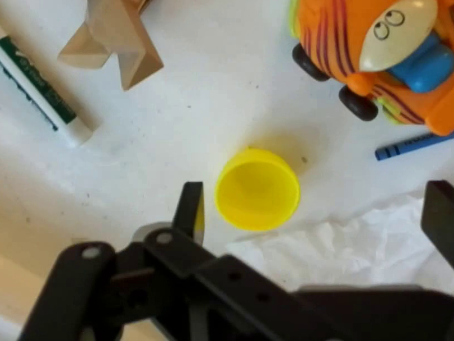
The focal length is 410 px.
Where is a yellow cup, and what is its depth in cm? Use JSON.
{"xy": [257, 195], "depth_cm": 30.9}
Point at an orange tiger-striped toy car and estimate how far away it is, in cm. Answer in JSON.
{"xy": [326, 4], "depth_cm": 21.4}
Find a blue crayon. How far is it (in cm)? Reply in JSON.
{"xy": [398, 150], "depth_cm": 30.0}
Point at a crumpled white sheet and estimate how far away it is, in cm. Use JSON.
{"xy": [354, 251], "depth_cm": 33.2}
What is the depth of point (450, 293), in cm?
36.3
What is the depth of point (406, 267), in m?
0.341
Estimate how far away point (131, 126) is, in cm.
29.5
